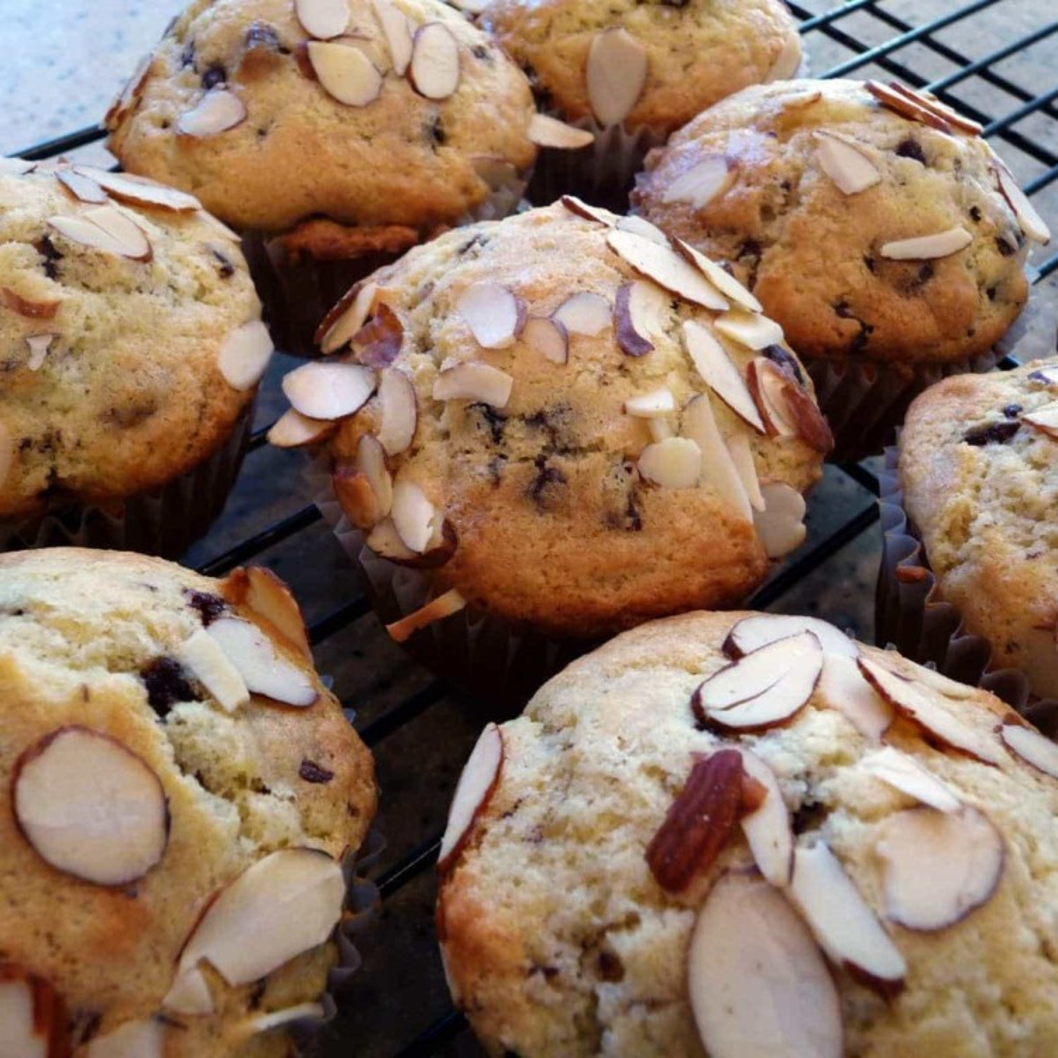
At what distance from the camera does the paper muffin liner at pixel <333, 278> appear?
about 27.5 cm

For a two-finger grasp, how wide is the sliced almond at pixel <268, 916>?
about 1.1 cm

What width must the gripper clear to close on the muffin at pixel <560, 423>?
about 7.3 cm

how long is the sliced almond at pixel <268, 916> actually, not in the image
about 2.1 cm

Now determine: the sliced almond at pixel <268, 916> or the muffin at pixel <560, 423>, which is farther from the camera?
the muffin

